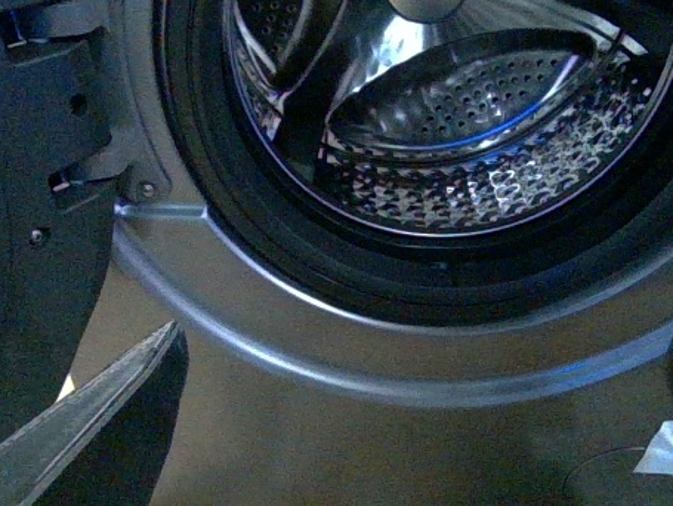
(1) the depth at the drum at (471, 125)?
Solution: 30 inches
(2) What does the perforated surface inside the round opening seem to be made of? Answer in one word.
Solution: Metal
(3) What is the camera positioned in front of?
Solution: It is in front of an open front-loading washing machine.
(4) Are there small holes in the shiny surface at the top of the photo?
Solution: Yes, the shiny surface has many small holes in it.
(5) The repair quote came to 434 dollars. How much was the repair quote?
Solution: 434 dollars
